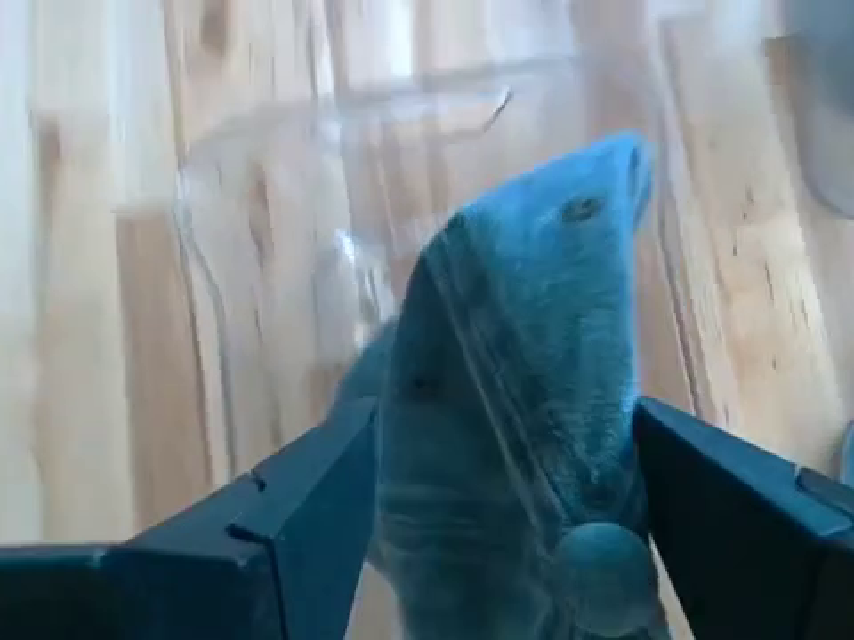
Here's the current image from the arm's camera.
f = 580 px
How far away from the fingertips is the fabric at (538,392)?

Roughly 0.8 cm

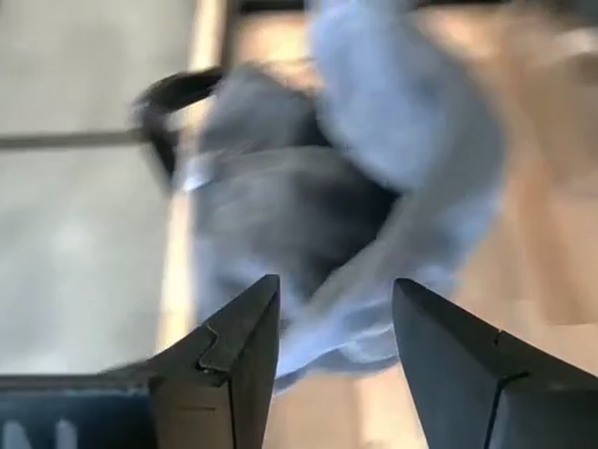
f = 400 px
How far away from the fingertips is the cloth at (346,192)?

Roughly 7.4 cm

